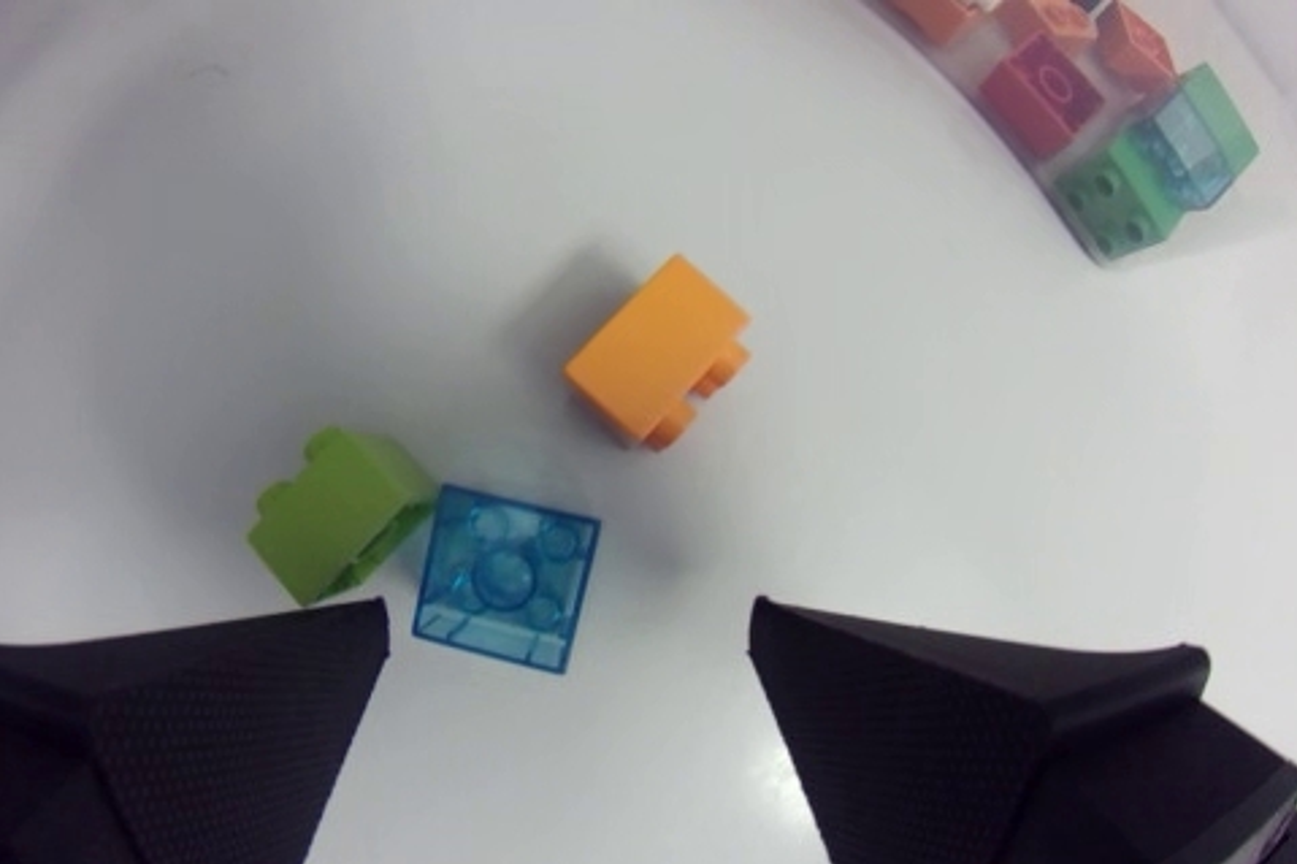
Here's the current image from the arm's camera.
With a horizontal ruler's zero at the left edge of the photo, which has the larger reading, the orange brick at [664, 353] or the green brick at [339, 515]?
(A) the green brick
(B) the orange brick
B
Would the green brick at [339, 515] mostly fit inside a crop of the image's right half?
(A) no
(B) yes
A
